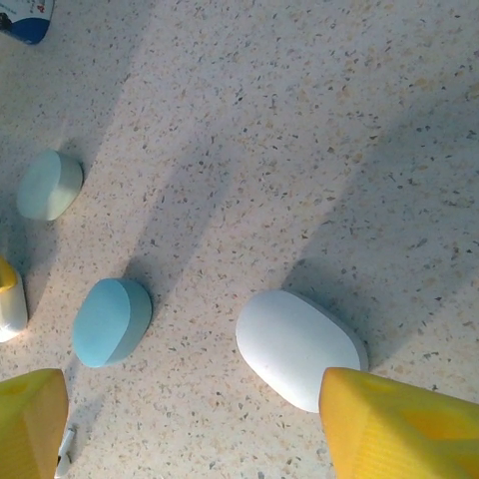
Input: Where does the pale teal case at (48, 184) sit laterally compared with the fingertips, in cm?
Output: left 10.4 centimeters
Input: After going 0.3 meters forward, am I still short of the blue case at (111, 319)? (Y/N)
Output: N
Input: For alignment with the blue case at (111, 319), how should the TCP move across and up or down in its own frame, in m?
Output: left 0.047 meters, down 0.071 meters
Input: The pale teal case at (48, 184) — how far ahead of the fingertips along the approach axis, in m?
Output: around 0.207 meters
